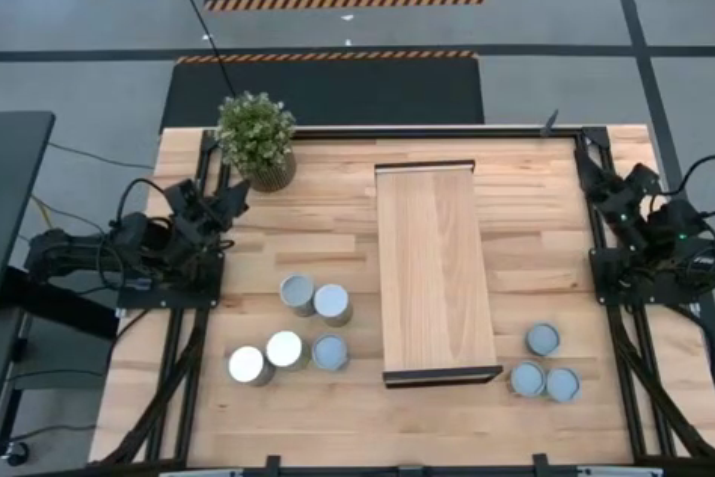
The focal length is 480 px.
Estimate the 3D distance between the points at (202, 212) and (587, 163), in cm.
64.7
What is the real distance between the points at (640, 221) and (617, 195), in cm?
10.9
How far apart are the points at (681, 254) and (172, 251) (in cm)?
88.0
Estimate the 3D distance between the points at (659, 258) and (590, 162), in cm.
21.2
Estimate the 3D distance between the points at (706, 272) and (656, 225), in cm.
21.9
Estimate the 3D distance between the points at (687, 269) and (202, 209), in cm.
88.0
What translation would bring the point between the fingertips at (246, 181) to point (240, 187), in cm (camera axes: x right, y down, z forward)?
-0.7, 1.0, -0.8
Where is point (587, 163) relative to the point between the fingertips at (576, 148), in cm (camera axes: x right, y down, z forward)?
1.4, 2.7, -1.1
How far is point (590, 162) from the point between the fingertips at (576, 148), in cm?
3.3
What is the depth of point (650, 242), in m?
0.821
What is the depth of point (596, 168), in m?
0.817
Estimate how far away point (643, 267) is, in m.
0.900
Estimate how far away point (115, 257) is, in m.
0.857
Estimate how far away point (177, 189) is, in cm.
78.9
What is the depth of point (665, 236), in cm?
78.4
